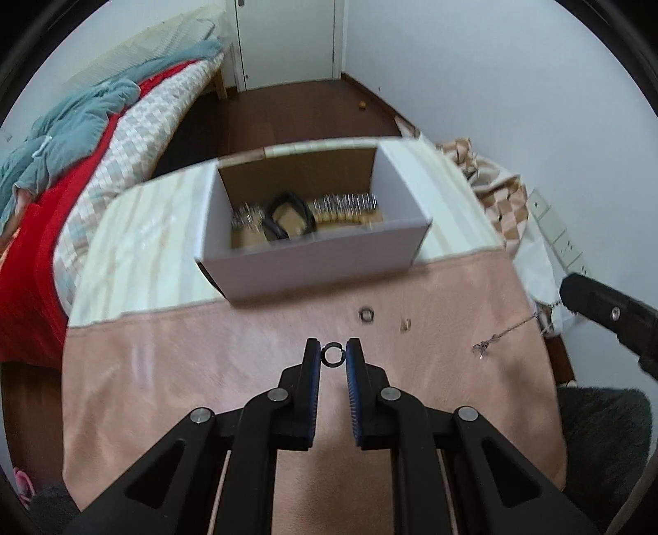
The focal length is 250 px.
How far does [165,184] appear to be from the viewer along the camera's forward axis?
0.309 metres

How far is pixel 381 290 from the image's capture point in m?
0.229

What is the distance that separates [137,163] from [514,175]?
3.217 feet

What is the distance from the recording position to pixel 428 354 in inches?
7.84

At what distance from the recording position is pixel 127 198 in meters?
0.298

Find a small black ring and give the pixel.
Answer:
(333,356)

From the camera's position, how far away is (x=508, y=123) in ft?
1.876

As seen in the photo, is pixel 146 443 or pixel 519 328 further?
pixel 519 328

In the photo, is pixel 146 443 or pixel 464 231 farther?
pixel 464 231

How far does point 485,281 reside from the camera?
0.237m

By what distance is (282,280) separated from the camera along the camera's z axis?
20.6 centimetres

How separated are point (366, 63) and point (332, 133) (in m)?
0.827

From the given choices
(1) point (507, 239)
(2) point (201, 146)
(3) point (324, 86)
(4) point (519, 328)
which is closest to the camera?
(4) point (519, 328)

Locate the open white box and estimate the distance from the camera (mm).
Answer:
(313, 272), 206 mm

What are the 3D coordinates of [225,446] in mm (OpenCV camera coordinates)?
(-34, 54, 63)

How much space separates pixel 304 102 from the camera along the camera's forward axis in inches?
56.62

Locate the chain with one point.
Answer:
(506, 331)

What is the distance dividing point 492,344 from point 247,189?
0.298 meters

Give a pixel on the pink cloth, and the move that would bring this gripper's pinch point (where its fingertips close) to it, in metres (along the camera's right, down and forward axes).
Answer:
[206,371], offset (-0.106, 0.043, 0.056)

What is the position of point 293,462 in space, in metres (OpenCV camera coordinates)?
(-0.028, 0.139, 0.153)

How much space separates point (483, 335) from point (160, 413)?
30.9cm
